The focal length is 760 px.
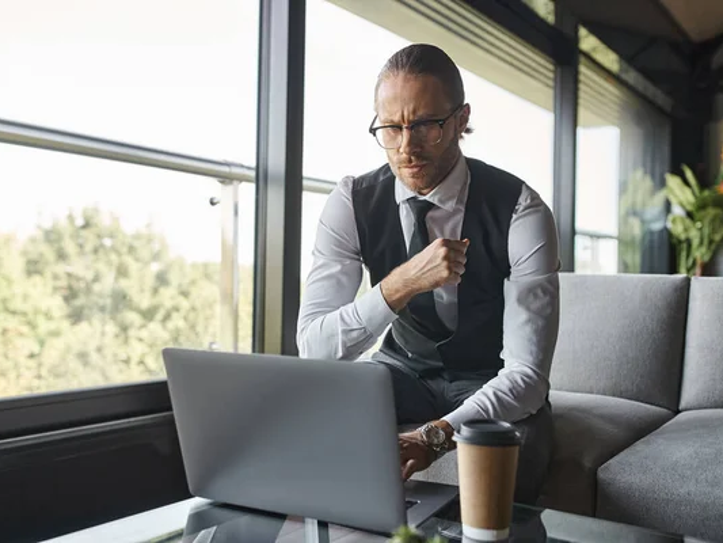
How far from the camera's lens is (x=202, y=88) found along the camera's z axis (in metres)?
2.20

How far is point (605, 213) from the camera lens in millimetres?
5466

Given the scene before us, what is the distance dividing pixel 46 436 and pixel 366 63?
2.02 meters

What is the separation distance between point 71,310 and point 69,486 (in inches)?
15.9

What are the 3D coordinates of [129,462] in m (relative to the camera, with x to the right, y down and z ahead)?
(-0.57, 0.47, 1.85)

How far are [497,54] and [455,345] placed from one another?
8.26 ft

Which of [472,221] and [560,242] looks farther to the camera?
[560,242]

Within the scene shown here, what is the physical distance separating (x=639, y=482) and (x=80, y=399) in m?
1.29

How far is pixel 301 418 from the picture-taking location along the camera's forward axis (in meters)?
1.00

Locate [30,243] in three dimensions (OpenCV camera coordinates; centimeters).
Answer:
(-74, -6, 169)

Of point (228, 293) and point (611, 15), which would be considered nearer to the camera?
point (228, 293)

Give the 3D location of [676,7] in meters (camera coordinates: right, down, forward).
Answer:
(2.56, -2.15, 6.20)

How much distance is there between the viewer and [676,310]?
93.4 inches

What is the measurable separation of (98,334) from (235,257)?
1.79 feet

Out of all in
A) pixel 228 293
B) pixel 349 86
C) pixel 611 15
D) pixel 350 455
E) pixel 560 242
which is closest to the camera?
pixel 350 455

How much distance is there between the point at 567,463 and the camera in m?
1.79

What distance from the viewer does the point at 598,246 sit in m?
5.19

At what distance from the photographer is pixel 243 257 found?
7.66 feet

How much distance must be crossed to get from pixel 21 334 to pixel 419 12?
222 centimetres

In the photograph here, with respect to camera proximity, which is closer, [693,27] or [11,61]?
[11,61]

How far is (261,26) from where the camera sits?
7.71 feet

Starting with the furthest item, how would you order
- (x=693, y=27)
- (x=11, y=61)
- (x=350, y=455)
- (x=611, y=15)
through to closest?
(x=693, y=27)
(x=611, y=15)
(x=11, y=61)
(x=350, y=455)

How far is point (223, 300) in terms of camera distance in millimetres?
2276
